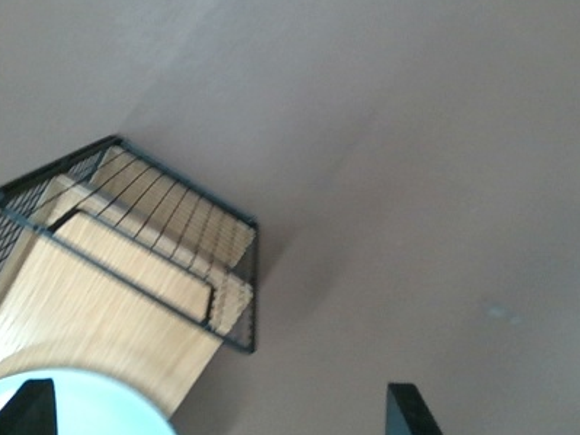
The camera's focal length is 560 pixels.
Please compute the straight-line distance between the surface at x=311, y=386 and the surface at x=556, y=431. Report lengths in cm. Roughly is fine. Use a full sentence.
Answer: distance from the surface at x=311, y=386 to the surface at x=556, y=431 is roughly 27 cm
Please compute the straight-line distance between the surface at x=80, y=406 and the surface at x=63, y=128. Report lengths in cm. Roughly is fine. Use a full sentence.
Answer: distance from the surface at x=80, y=406 to the surface at x=63, y=128 is roughly 25 cm
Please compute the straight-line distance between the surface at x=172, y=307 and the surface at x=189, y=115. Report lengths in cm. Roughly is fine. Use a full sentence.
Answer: distance from the surface at x=172, y=307 to the surface at x=189, y=115 is roughly 26 cm
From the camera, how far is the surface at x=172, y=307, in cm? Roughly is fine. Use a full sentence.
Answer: The distance between the lens and the surface at x=172, y=307 is 29 cm.
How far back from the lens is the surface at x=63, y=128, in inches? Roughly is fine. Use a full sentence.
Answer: The distance between the lens and the surface at x=63, y=128 is 20 in.
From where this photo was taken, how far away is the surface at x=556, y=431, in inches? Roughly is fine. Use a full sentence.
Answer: Measured from the camera, the surface at x=556, y=431 is 24 in away.
